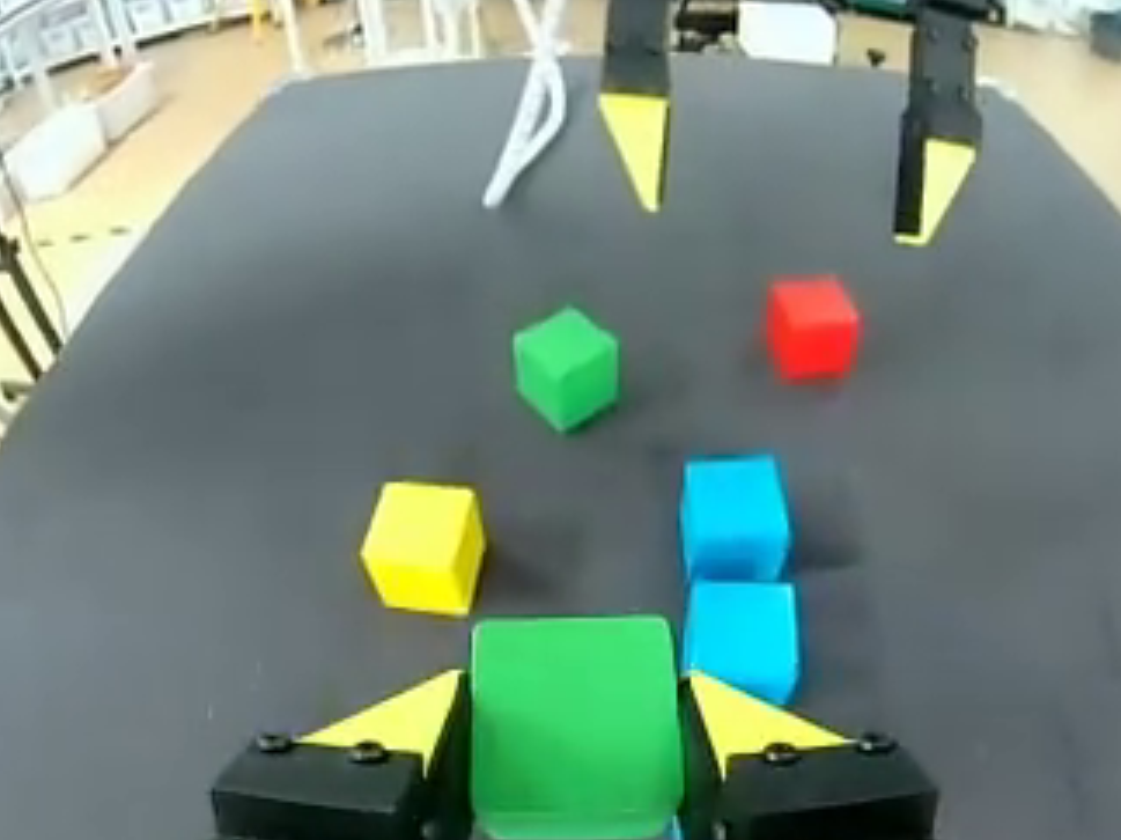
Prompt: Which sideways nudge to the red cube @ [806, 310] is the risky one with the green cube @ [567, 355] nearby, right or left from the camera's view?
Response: left

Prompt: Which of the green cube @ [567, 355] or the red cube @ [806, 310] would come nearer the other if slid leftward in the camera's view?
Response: the red cube

